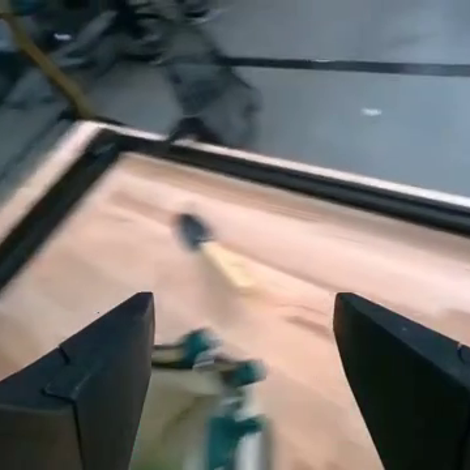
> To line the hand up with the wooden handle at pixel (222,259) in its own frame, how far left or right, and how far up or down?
Left 0.1 centimeters; down 12.8 centimeters.
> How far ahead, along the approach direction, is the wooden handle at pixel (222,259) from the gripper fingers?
Roughly 32.1 centimeters.
